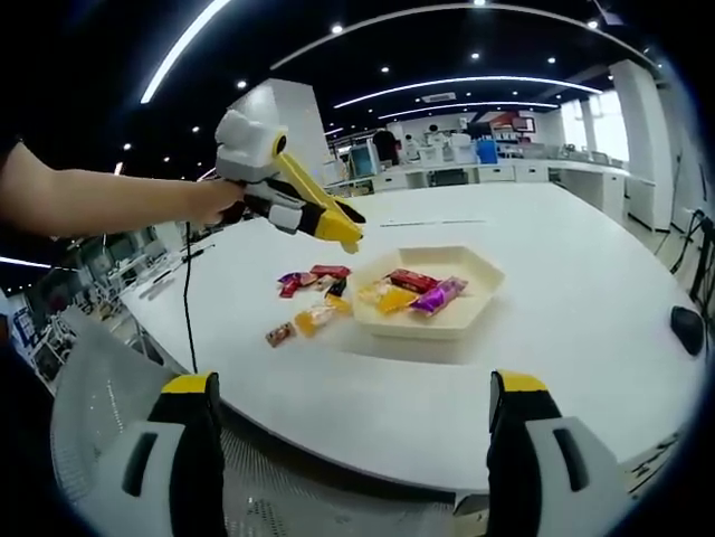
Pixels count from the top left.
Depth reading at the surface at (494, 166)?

~1.846 m

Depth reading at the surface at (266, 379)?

~0.238 m

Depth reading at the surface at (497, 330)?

~0.219 m

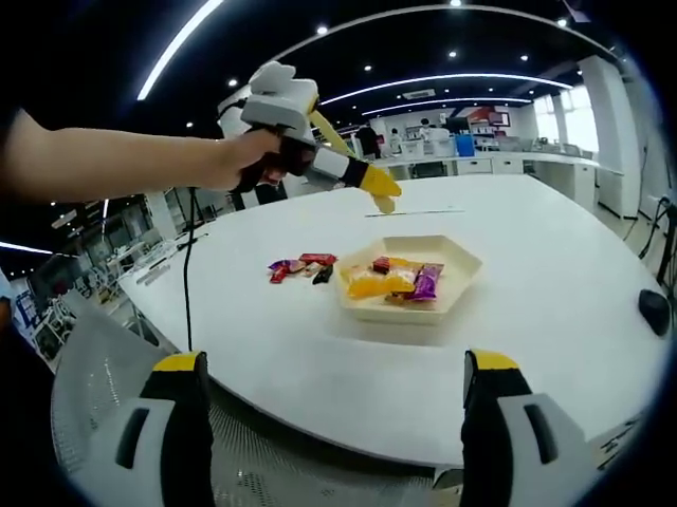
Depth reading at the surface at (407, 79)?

~3.565 m

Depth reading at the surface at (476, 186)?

~0.716 m

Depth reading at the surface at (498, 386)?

~0.057 m

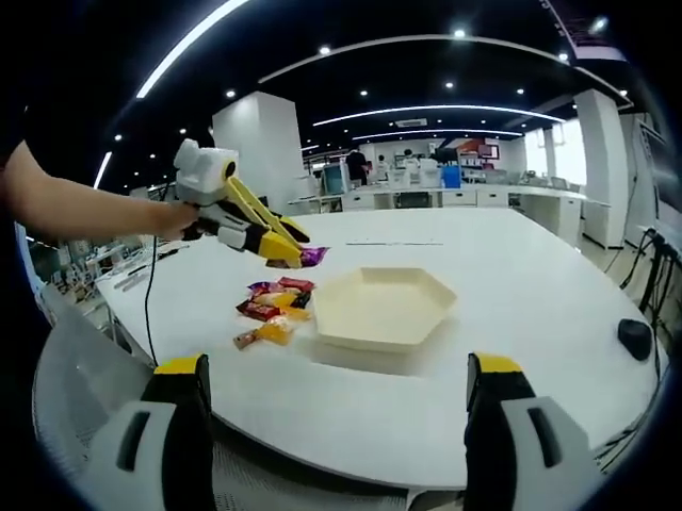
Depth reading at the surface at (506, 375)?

~0.061 m

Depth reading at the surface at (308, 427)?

~0.165 m

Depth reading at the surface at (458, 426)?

~0.134 m

